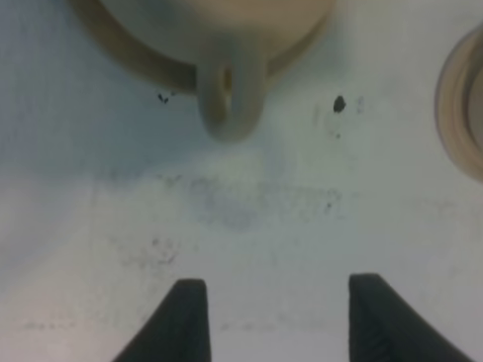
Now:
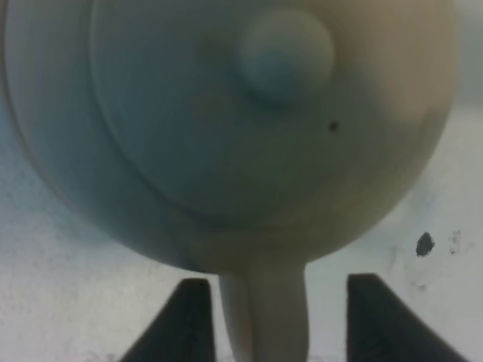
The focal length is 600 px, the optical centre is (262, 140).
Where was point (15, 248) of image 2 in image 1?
[44, 81]
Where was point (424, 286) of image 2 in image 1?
[339, 135]
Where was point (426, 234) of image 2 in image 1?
[340, 97]
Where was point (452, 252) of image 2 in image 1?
[359, 111]
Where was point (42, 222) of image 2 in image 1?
[65, 63]
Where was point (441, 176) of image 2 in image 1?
[350, 55]
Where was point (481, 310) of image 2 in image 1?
[379, 156]
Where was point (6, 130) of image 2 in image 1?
out of view
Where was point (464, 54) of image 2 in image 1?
out of view
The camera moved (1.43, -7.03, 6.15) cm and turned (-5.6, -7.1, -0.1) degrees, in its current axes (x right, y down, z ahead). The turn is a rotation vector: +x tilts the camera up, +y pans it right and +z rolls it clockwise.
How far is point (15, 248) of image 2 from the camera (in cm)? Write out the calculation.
In image 1: (44, 81)
Lens distortion: small
With the camera's turn undone = (44, 81) rotated by (5.6, 7.1, 0.1) degrees = (123, 24)
Shift in y = 24 − 248 = -224 px
Pixels from centre = 24 − 140 = -116 px
Depth = (focal length × move down − pixels from centre × move ahead) ÷ shift = (600 × (-7.03) − (-116) × 6.15) ÷ (-224) = (-4218 − (-713.4)) ÷ (-224) = -3504.6 ÷ (-224) = 15.6 cm
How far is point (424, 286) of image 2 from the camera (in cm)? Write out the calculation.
In image 1: (339, 135)
Lens distortion: small
With the camera's turn undone = (339, 135) rotated by (5.6, 7.1, 0.1) degrees = (417, 75)
Shift in y = 75 − 286 = -211 px
Pixels from centre = 75 − 140 = -65 px
Depth = (focal length × move down − pixels from centre × move ahead) ÷ shift = (600 × (-7.03) − (-65) × 6.15) ÷ (-211) = (-4218 − (-399.75)) ÷ (-211) = -3818.25 ÷ (-211) = 18.1 cm
